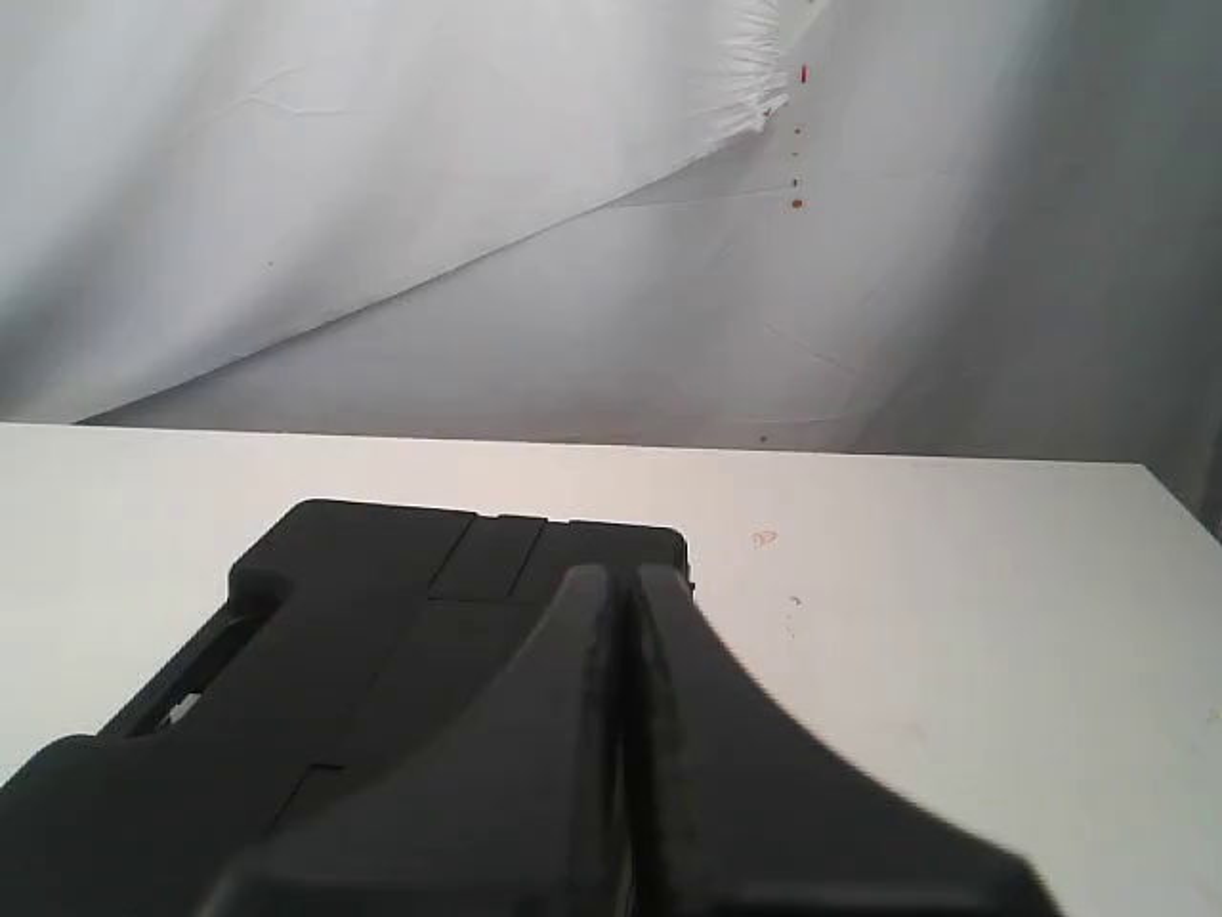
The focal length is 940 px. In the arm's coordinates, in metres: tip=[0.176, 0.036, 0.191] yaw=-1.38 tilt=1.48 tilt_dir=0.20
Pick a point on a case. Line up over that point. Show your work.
Case: at (384, 652)
Spot straight below the gripper: below the picture
Gap right in the picture ~ -0.094 m
Gap up in the picture ~ 0.220 m
Picture right, in the arm's axes = (cos(yaw), sin(yaw)) = (cos(-1.38), sin(-1.38)) = (0.190, -0.982)
Picture up, in the arm's axes = (-sin(yaw), cos(yaw)) = (0.982, 0.190)
Move = gap right * picture right + gap up * picture up = -0.094 * (0.190, -0.982) + 0.220 * (0.982, 0.190) = (0.198, 0.134) m
Goal = tip + move = (0.176, 0.036) + (0.198, 0.134) = (0.374, 0.170) m
Length of the move = sqrt(0.198**2 + 0.134**2) = 0.239 m
Already lined up (within 0.02 m)? 0.239 >= 0.02, so no
